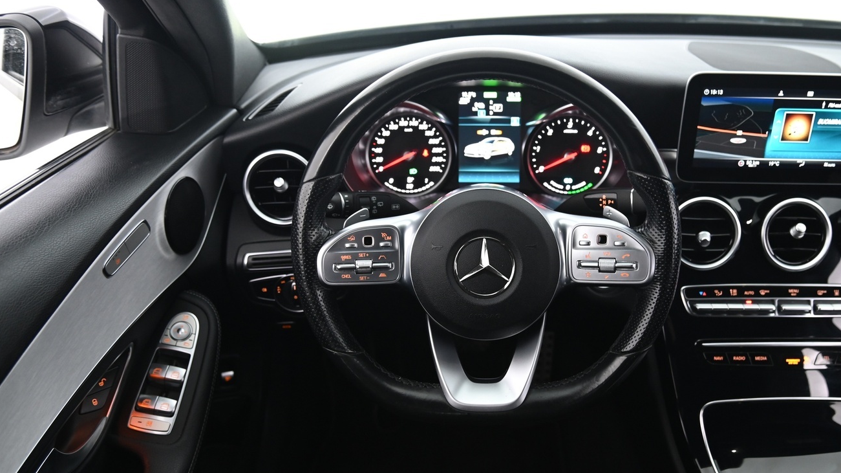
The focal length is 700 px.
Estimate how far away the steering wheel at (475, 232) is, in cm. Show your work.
Edge pixels: (291, 237), (680, 237)
True span ≈ 38.9 cm
Apparent span = 680 - 291 = 389 px
Distance from the camera = focal length * true span / apparent span = 700 * 38.9 / 389 = 70.0 cm
